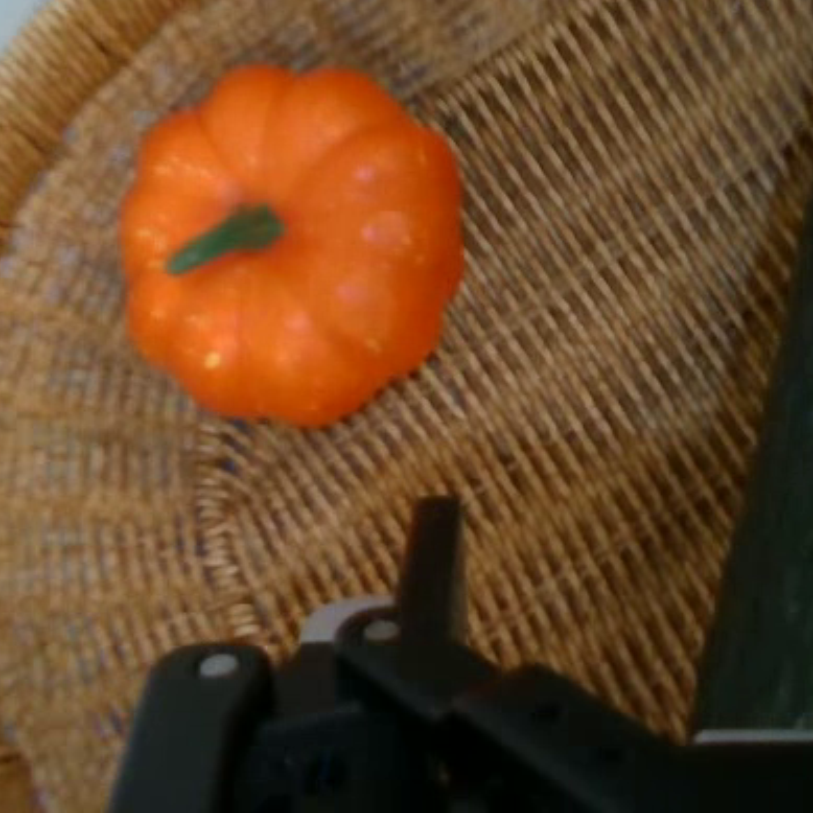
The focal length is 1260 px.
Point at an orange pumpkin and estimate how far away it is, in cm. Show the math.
Pixel: (295, 243)
Edges: (291, 74), (291, 423)
Span in the image = 423 - 74 = 349 px
Actual span ≈ 7.7 cm
Depth = focal length · actual span / span in the image = 1260 · 7.7 / 349 = 27.8 cm
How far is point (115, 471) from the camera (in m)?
0.304
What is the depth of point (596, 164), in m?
0.310
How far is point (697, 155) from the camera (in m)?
0.303
